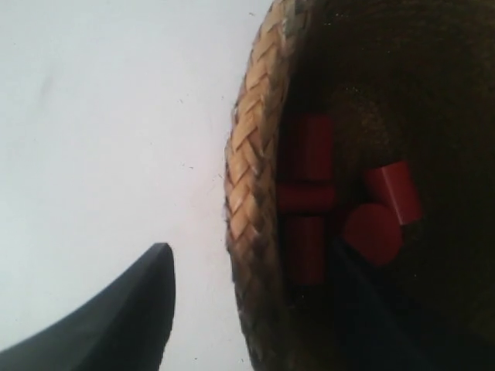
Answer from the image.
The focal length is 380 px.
To line the hand up with the brown braided-straw basket near (252, 154), how far left or right, and how far up or down? [cm] A rough figure will do.

Right: 0 centimeters, up: 4 centimeters.

